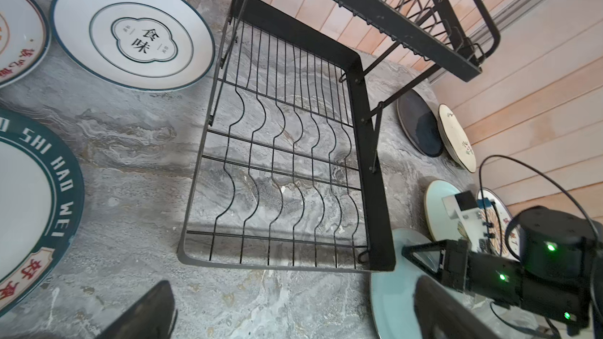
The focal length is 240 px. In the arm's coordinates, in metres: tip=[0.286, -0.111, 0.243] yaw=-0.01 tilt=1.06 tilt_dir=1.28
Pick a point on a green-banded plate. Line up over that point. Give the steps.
Green-banded plate: at (10, 210)
Going straight down, the gripper lands at: (198, 303)
Gap right in the picture: about -0.186 m
Gap up in the picture: about 0.072 m
Picture right, in the arm's axes = (cos(yaw), sin(yaw)) = (cos(-0.01), sin(-0.01)) = (1.000, -0.010)
Picture up, in the arm's axes = (-sin(yaw), cos(yaw)) = (0.010, 1.000)
Move = gap right * picture right + gap up * picture up = -0.186 * (1.000, -0.010) + 0.072 * (0.010, 1.000) = (-0.185, 0.074) m
New position = tip + move = (0.286, -0.111) + (-0.185, 0.074) = (0.101, -0.037) m
Distance to move = sqrt((-0.185)^2 + 0.074^2) = 0.199 m
Lined up to begin with (within 0.02 m)? 0.199 >= 0.02, so no
